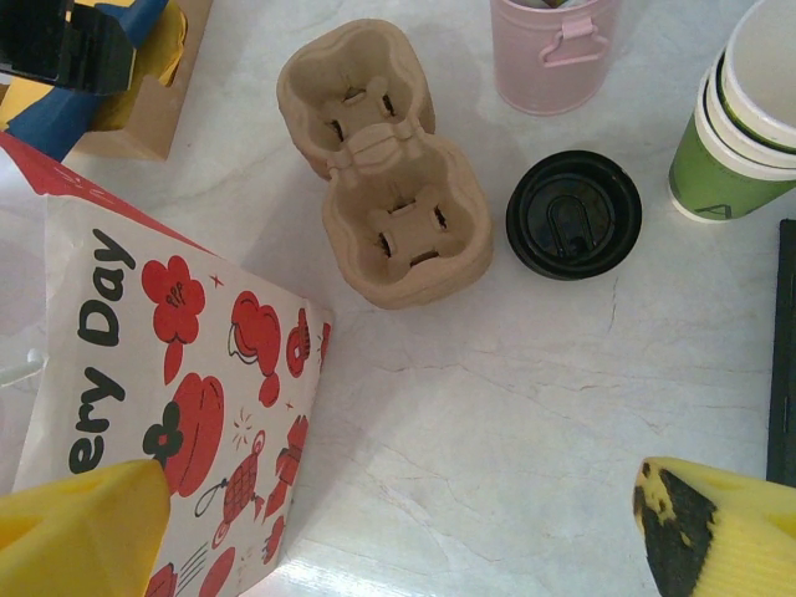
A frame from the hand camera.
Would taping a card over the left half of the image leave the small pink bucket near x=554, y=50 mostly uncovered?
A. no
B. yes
B
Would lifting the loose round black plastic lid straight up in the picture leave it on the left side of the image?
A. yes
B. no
B
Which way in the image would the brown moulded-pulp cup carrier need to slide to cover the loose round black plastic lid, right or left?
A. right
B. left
A
